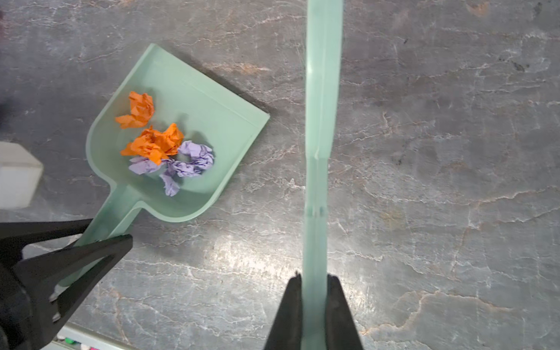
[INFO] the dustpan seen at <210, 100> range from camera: 278 mm.
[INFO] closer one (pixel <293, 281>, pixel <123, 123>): Pixel <293, 281>.
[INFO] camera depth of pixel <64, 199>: 326 mm.
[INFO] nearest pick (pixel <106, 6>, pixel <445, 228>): Pixel <445, 228>.
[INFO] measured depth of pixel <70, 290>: 234 mm.
